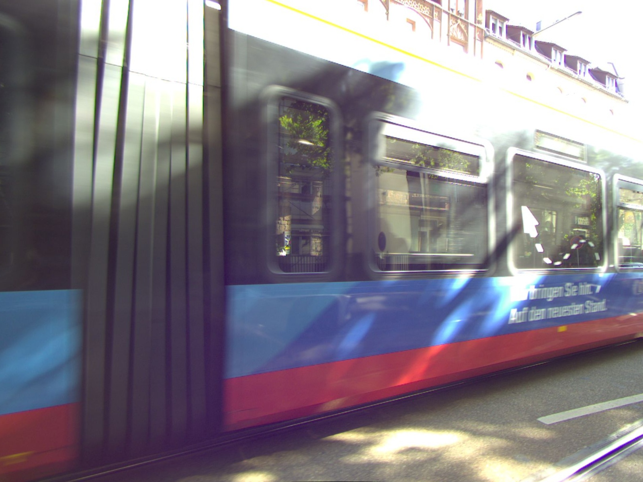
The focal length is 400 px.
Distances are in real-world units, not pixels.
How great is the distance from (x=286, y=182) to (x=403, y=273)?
1179 mm

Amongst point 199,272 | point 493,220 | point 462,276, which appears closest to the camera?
point 199,272

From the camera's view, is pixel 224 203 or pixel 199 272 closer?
pixel 199 272

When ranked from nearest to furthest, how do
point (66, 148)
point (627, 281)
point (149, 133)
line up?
1. point (66, 148)
2. point (149, 133)
3. point (627, 281)

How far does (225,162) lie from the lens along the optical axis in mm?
2662

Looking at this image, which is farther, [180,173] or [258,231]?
[258,231]

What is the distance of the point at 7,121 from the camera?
195 cm

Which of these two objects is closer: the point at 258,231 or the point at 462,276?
the point at 258,231

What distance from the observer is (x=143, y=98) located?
2205 mm

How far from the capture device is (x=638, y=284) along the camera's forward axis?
5536 millimetres

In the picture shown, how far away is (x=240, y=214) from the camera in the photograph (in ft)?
8.72

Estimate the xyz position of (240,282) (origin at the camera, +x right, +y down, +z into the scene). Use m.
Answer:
(-0.54, 0.27, 2.71)

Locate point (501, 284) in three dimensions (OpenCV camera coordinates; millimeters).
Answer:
(1802, 424, 3870)

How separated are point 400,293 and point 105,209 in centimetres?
212

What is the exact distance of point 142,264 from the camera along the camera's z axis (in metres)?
2.26

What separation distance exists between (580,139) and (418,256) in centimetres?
298

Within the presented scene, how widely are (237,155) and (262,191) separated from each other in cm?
28

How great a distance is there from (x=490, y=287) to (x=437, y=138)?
1513mm

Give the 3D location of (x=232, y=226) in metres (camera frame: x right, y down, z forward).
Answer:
(-0.56, -0.09, 2.54)

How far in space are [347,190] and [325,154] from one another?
303mm

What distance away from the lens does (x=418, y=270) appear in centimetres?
324

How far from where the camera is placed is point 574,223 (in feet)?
29.9

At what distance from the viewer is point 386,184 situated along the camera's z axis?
324cm
